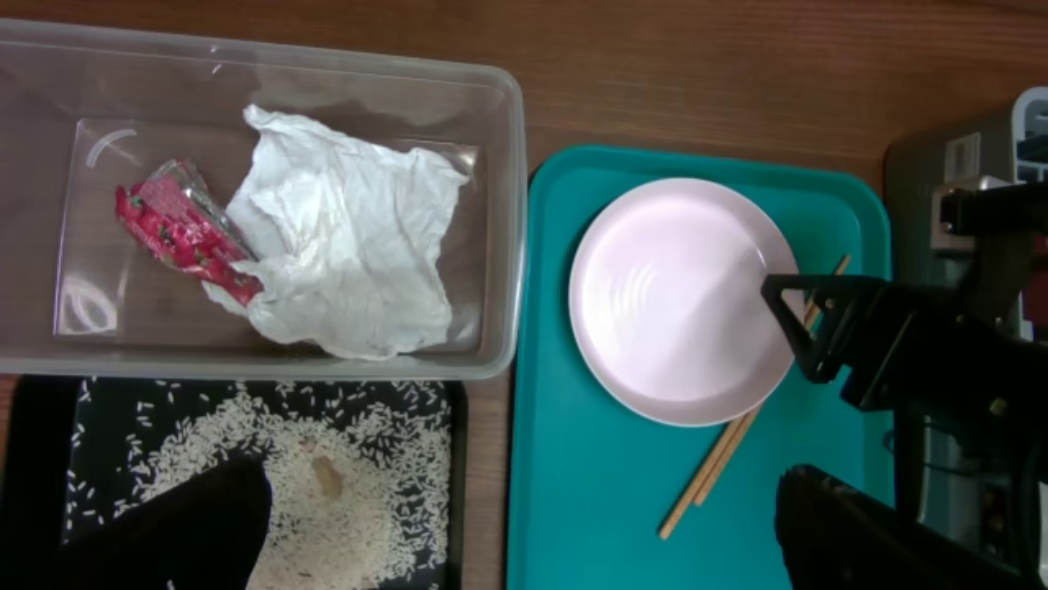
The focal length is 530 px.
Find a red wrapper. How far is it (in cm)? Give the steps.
Pixel: (169, 213)
Opposite edges: (160, 260), (225, 216)
Size in the image = √((225 - 160)² + (260 - 216)²) = 78 px
Actual size ≈ 4.9 cm
Distance = focal length × actual size / size in the image = 530 × 4.9 / 78 = 33.3 cm
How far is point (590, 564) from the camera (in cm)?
39.0
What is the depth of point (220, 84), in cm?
33.4
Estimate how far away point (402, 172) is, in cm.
39.0
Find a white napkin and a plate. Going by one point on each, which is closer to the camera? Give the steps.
White napkin: pixel (339, 210), depth ≈ 37.3 cm
Plate: pixel (678, 335), depth ≈ 41.5 cm
Comparison: 37.3 < 41.5
Answer: white napkin
